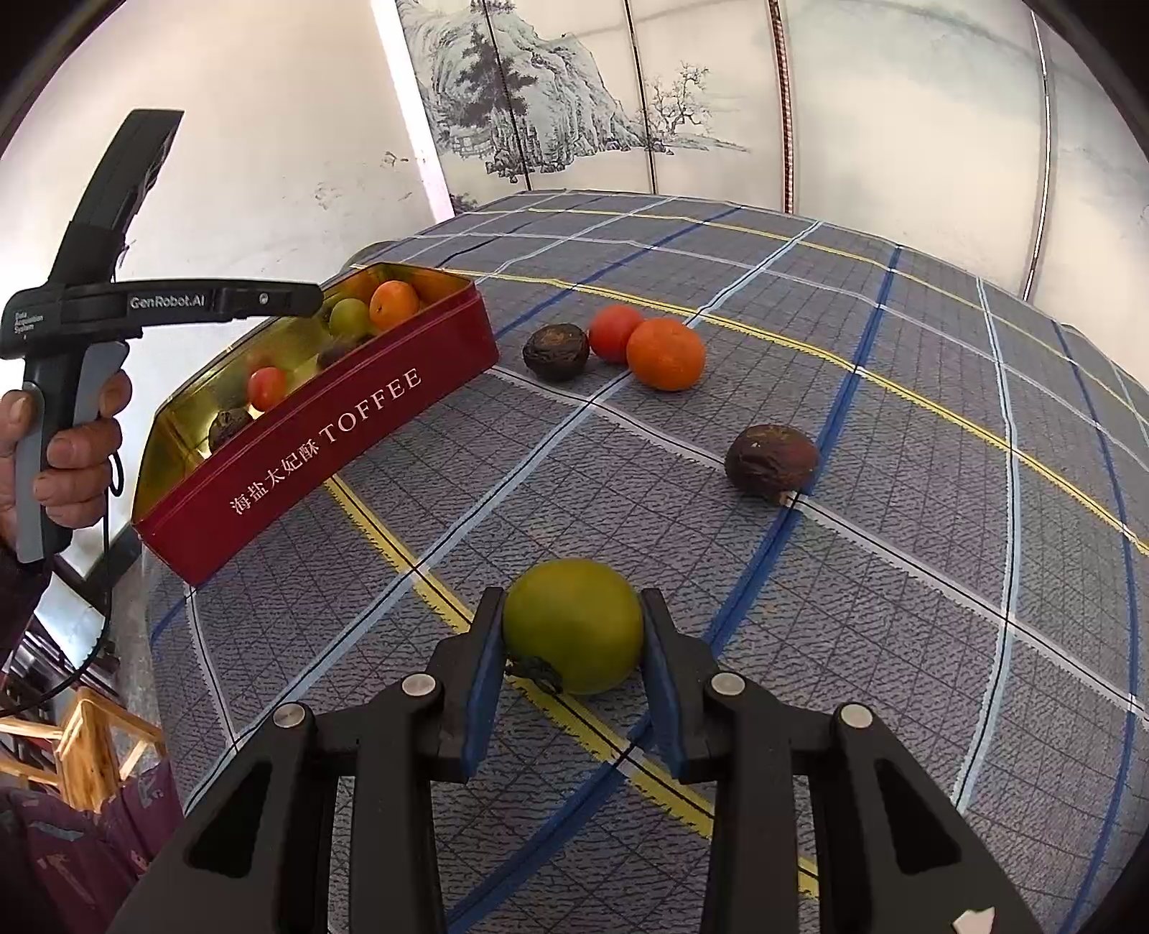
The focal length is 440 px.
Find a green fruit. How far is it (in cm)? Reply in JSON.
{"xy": [572, 624], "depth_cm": 9.7}
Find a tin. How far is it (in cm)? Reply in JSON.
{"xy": [337, 431], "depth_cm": 19.9}
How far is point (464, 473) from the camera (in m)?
0.191
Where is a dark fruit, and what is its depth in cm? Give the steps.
Position in the image: (554, 351)
Edge pixels: (522, 357), (589, 349)
Size in the image = sqrt((589 - 522)^2 + (357 - 349)^2) = 67 px
True size ≈ 3.5 cm
Depth = focal length * true size / size in the image = 440 * 3.5 / 67 = 23.0 cm
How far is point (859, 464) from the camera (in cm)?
15.8
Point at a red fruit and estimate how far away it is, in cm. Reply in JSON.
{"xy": [614, 332], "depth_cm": 21.2}
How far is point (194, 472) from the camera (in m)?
0.151
